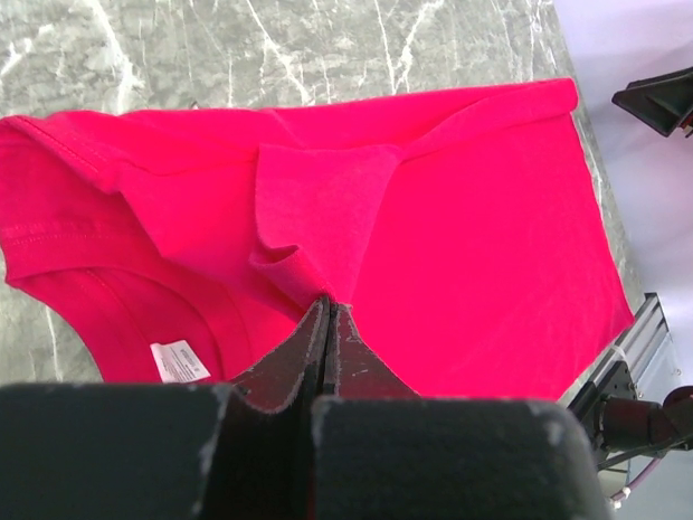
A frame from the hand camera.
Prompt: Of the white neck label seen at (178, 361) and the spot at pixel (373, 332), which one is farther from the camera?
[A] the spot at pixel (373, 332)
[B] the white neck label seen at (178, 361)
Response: [A]

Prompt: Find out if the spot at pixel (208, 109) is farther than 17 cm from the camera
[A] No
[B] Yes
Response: [B]

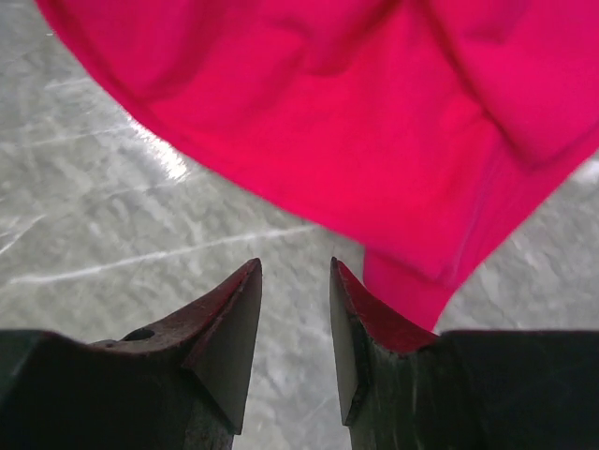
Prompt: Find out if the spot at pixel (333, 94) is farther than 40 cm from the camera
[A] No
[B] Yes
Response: [A]

